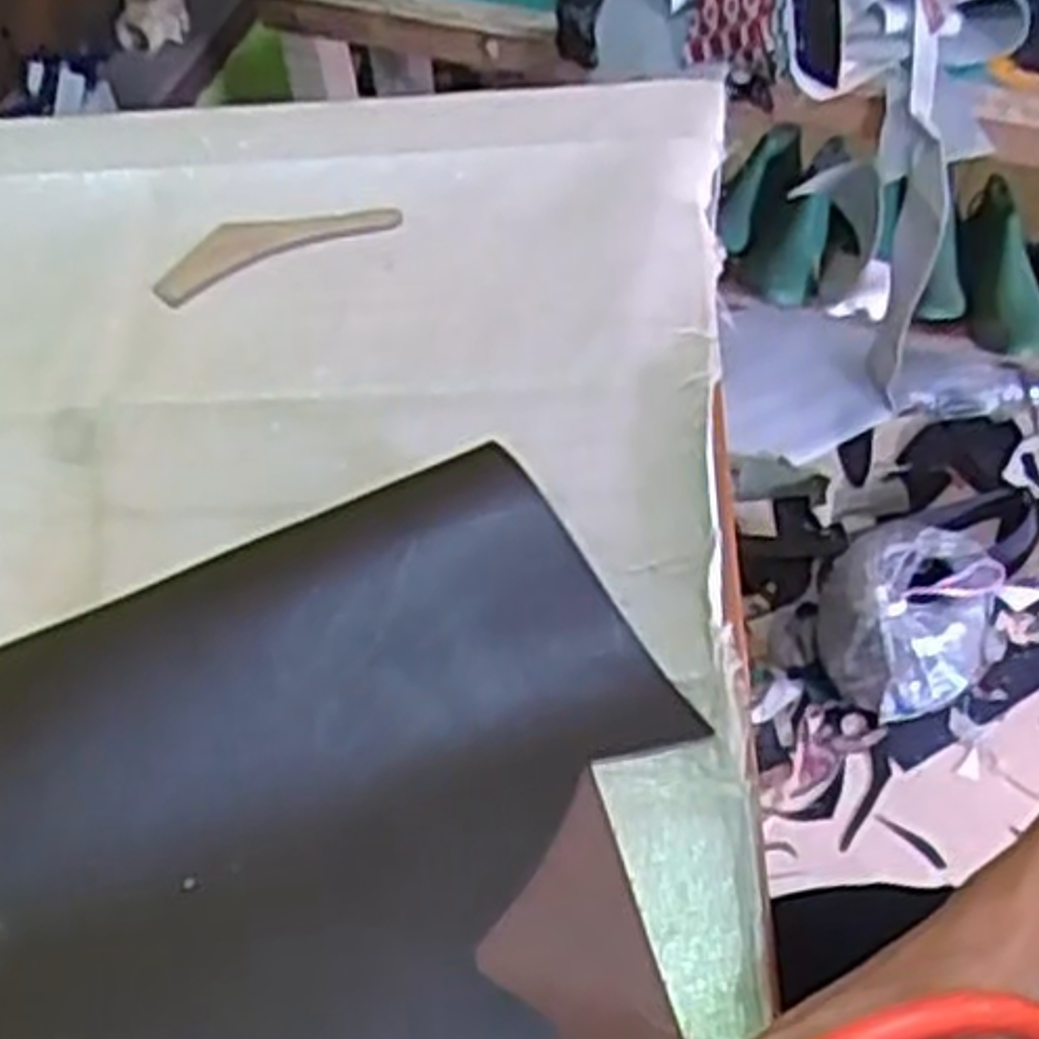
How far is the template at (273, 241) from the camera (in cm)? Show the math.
Opposite edges: (155, 295), (396, 208)
Physical span ~ 15.8 cm
Apparent span = sqrt((396 - 155)**2 + (295 - 208)**2) = 256 px
Focal length ~ 1440 px
Depth = focal length * physical span / apparent span = 1440 * 15.8 / 256 = 88.9 cm
